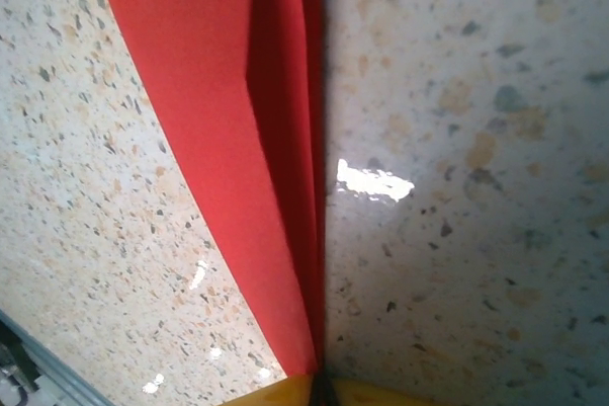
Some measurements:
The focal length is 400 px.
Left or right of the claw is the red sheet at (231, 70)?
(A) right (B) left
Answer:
(B)
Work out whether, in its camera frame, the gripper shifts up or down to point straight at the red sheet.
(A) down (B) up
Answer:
(B)
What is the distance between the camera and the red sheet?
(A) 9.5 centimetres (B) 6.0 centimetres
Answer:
(B)
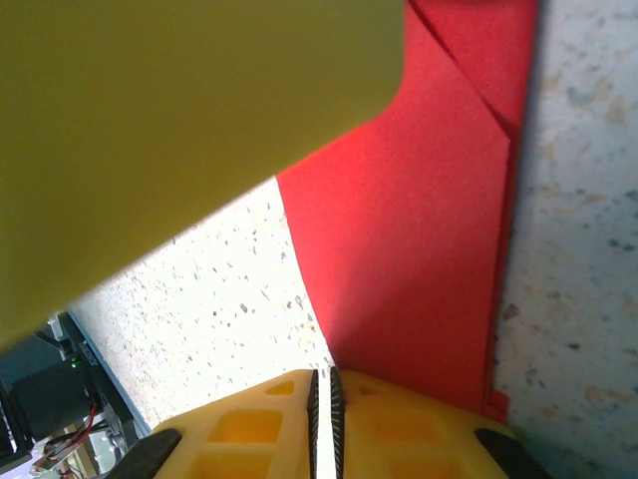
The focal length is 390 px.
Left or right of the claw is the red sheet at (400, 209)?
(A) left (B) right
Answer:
(B)
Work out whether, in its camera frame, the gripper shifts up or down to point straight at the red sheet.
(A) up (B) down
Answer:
(A)
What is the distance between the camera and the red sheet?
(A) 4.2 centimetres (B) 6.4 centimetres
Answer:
(B)
